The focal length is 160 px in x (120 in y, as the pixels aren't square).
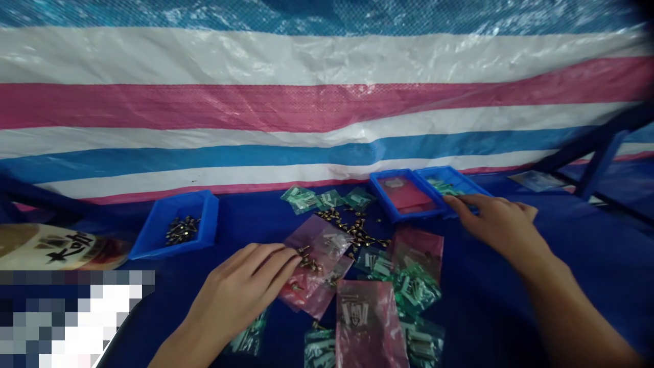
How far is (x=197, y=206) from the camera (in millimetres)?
343

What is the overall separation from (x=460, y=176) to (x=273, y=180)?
0.429m

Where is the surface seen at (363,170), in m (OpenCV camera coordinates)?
(0.086, -0.045, 0.365)

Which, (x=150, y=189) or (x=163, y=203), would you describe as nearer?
(x=163, y=203)

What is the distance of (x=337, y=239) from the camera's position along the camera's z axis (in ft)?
0.944

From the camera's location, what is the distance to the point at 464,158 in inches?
15.05

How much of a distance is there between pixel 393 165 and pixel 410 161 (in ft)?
0.130

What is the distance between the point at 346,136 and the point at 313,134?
58mm

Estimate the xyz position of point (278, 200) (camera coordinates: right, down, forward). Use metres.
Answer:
(-0.111, 0.048, 0.373)

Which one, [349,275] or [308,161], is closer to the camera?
[349,275]

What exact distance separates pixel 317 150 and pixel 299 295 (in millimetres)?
316

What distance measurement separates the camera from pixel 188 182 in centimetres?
37.7

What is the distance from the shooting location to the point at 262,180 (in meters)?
0.392

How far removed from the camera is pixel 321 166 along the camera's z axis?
370 mm

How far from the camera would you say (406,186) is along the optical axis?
353mm

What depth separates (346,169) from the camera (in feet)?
1.205

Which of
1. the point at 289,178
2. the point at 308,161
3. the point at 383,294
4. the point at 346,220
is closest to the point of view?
the point at 383,294

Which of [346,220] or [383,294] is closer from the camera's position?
[383,294]

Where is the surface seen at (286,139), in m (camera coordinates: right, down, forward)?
(-0.065, -0.098, 0.260)

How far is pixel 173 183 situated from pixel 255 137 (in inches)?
11.07

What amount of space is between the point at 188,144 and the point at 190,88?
0.143 metres

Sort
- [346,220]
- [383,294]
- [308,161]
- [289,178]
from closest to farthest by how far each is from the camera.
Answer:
1. [383,294]
2. [346,220]
3. [308,161]
4. [289,178]

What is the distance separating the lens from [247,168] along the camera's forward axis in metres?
0.372
